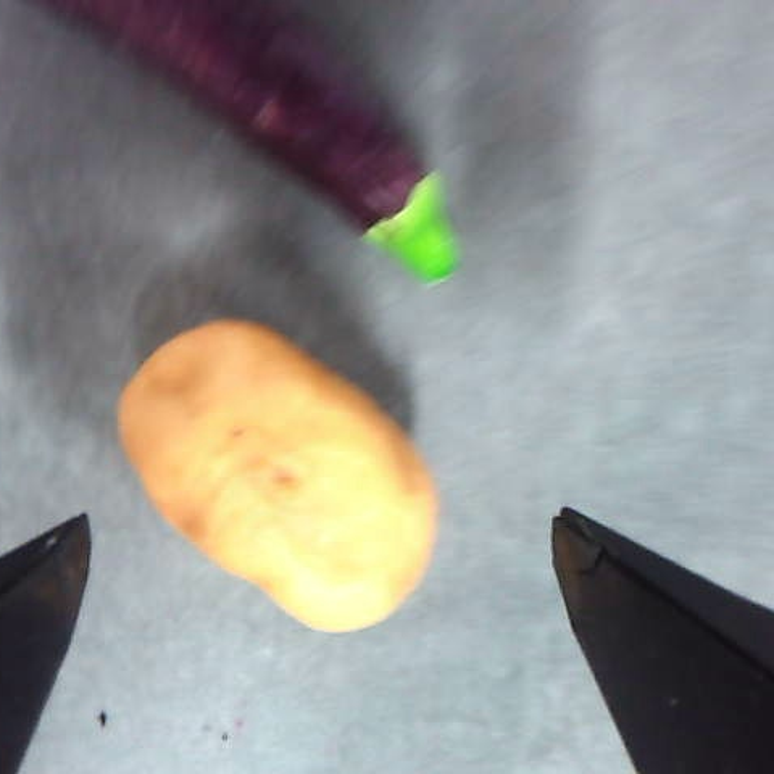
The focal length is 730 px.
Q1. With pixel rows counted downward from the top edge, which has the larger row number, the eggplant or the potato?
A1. the potato

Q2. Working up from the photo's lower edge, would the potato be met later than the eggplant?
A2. no

